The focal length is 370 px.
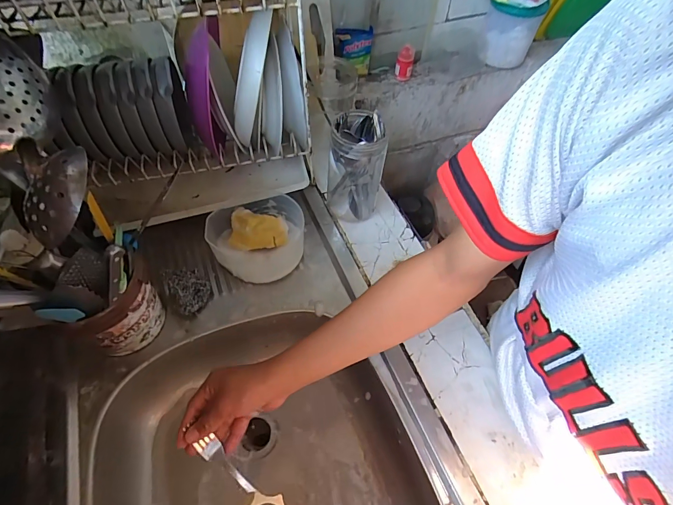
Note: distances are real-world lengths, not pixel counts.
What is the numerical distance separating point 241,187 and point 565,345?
0.57m

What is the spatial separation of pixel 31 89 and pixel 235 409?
40.3cm

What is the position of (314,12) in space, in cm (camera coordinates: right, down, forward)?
(-5.0, -54.1, 83.1)

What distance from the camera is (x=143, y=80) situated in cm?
51.4

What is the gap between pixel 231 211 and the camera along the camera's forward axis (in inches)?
24.77

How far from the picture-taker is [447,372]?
51.9cm

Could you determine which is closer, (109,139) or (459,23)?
(109,139)

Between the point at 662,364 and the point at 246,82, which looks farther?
the point at 246,82

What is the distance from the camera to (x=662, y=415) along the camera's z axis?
21.1cm

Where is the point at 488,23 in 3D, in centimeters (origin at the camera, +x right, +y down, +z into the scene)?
(40.4, -61.1, 98.2)

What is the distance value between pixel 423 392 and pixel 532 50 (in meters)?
1.06

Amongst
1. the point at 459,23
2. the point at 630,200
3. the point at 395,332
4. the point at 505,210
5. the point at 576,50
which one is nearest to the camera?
the point at 630,200

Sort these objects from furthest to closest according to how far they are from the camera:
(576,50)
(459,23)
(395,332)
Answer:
(459,23) > (395,332) > (576,50)

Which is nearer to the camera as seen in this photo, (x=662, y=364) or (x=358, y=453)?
(x=662, y=364)

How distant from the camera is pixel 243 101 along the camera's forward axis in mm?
563

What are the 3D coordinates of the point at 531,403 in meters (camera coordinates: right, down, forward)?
(0.214, 0.166, 0.404)

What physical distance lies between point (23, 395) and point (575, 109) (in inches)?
25.34

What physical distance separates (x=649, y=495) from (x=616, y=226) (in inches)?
7.24

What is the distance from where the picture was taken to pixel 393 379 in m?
0.51

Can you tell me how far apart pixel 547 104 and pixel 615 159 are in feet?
0.22

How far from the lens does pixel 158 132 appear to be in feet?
1.90

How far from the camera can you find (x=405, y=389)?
0.50 meters

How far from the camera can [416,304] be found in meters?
0.40
